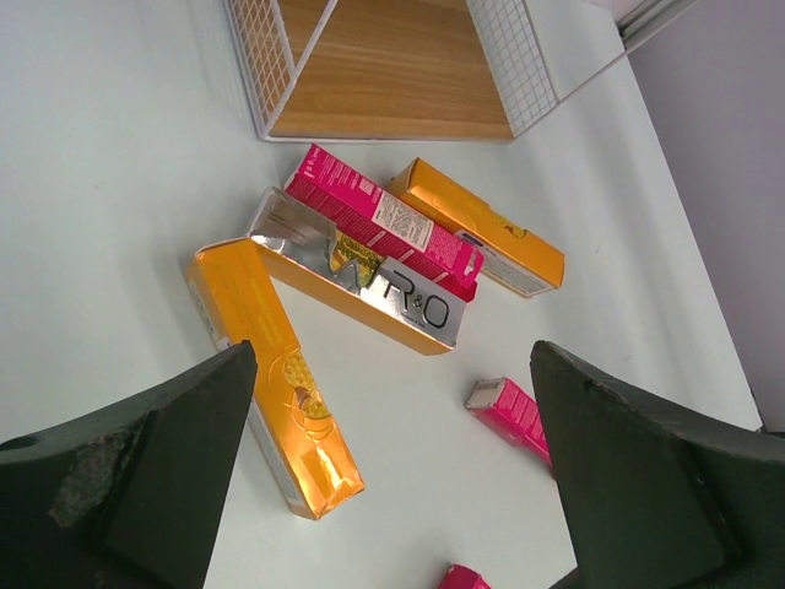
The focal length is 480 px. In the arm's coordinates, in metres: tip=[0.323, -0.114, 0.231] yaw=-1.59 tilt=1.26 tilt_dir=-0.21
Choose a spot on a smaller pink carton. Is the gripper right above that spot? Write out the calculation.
Smaller pink carton: at (499, 404)
Where the gripper would land: (237, 415)
Offset right in the picture ≈ 0.210 m
Offset up in the picture ≈ 0.014 m
Picture right, in the arm's axes = (cos(yaw), sin(yaw)) = (cos(-1.59), sin(-1.59)) = (-0.019, -1.000)
Picture up, in the arm's axes = (-sin(yaw), cos(yaw)) = (1.000, -0.019)
Move = offset right × picture right + offset up × picture up = 0.210 × (-0.019, -1.000) + 0.014 × (1.000, -0.019) = (0.010, -0.210) m
New position = tip + move = (0.323, -0.114) + (0.010, -0.210) = (0.333, -0.324) m
Length of the move = √(0.010² + (-0.210)²) = 0.210 m
Lined up (within 0.02 m)? 0.210 ≥ 0.02, so no
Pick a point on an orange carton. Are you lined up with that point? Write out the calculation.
Orange carton: at (292, 423)
Where the gripper would land: (237, 415)
Offset right in the picture ≈ 0.025 m
Offset up in the picture ≈ -0.009 m
Picture right, in the arm's axes = (cos(yaw), sin(yaw)) = (cos(-1.59), sin(-1.59)) = (-0.019, -1.000)
Picture up, in the arm's axes = (-sin(yaw), cos(yaw)) = (1.000, -0.019)
Move = offset right × picture right + offset up × picture up = 0.025 × (-0.019, -1.000) + (-0.009) × (1.000, -0.019) = (-0.009, -0.025) m
New position = tip + move = (0.323, -0.114) + (-0.009, -0.025) = (0.314, -0.139) m
Length of the move = √((-0.009)² + (-0.025)²) = 0.027 m
Lined up (within 0.02 m)? 0.027 ≥ 0.02, so no
